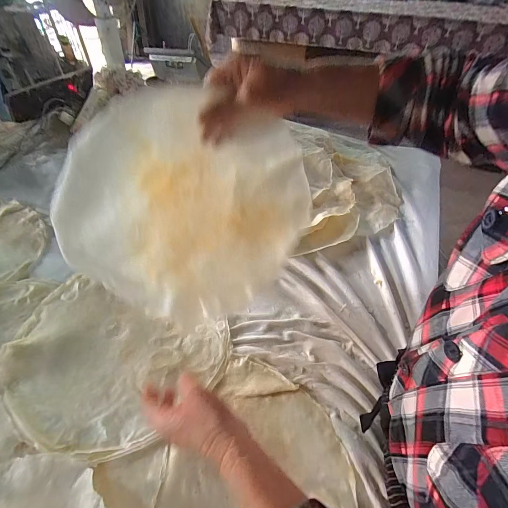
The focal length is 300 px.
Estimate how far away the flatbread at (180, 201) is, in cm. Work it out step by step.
Opposite edges: (49, 206), (311, 204)
True size ~ 36.2 cm
Size in the image = sqrt((311 - 49)**2 + (206 - 204)**2) = 262 px
Depth = focal length * true size / size in the image = 300 * 36.2 / 262 = 41.5 cm
